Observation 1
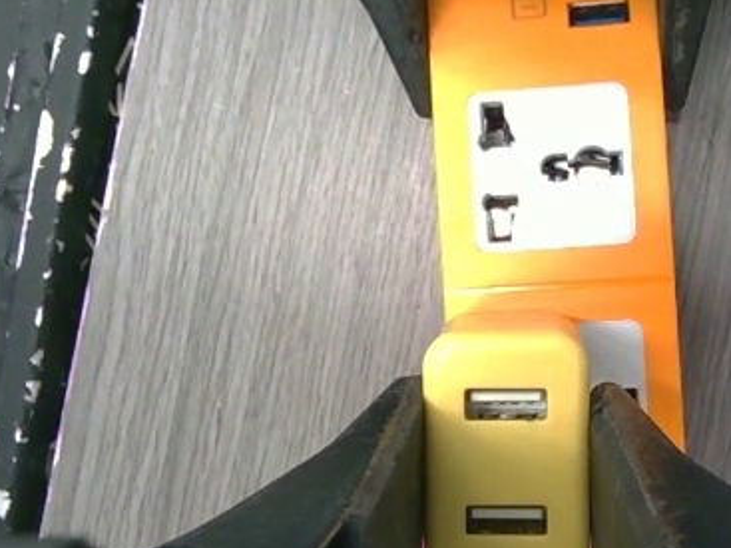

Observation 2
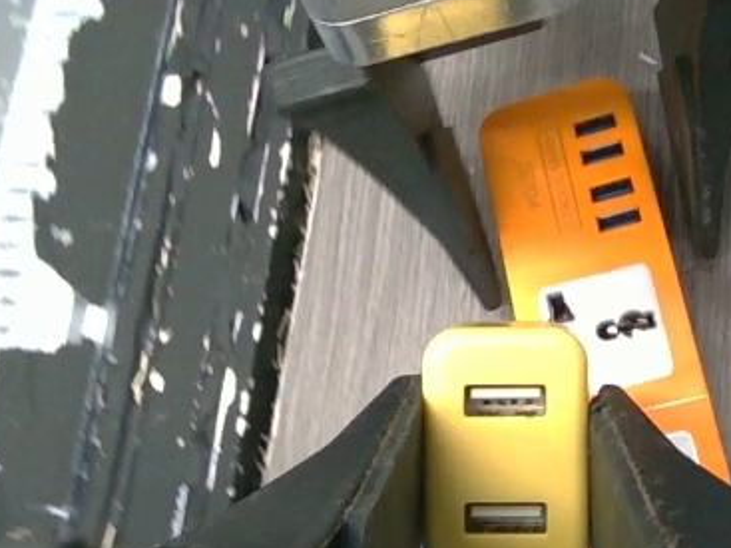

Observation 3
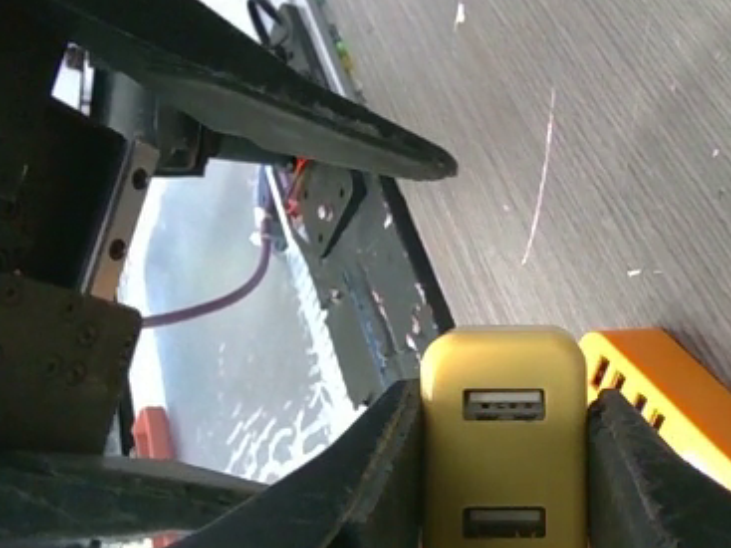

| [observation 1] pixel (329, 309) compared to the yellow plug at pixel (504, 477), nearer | the yellow plug at pixel (504, 477) |
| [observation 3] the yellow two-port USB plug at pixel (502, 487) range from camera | 12.5 cm |
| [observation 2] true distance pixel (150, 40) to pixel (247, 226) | 9.2 cm |
